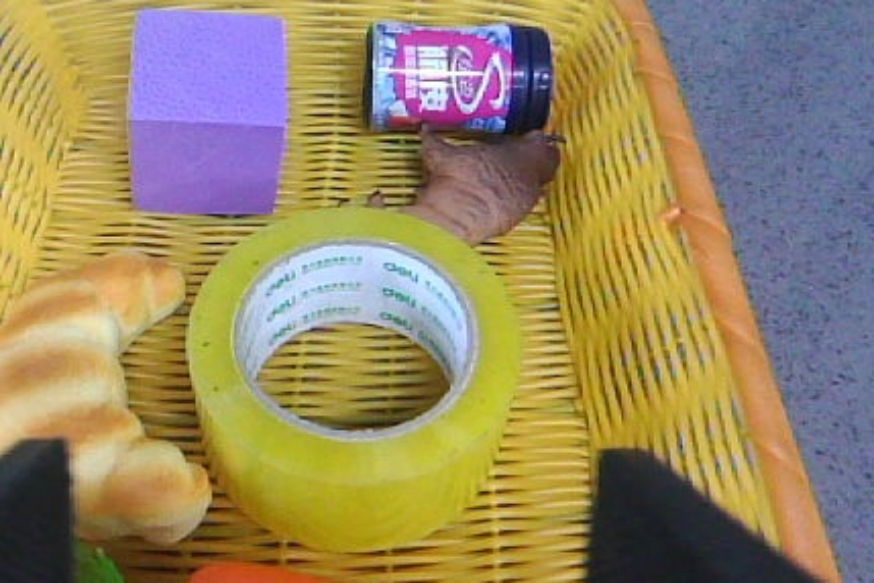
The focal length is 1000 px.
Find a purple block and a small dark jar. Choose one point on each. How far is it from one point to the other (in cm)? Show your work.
Purple block: at (208, 113), depth ~ 38.1 cm
Small dark jar: at (461, 78), depth ~ 43.0 cm
Difference across the image ~ 10.5 cm
Depth difference = 43.0 - 38.1 = 4.9 cm
Distance = sqrt(difference across the image**2 + depth difference**2) = sqrt(10.5**2 + 4.9**2) = 11.6 cm
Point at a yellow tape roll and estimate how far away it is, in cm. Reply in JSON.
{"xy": [355, 372], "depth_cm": 38.6}
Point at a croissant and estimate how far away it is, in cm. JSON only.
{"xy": [78, 388], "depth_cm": 32.8}
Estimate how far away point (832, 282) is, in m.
0.43
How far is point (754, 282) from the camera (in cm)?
42.6
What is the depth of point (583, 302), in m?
0.39
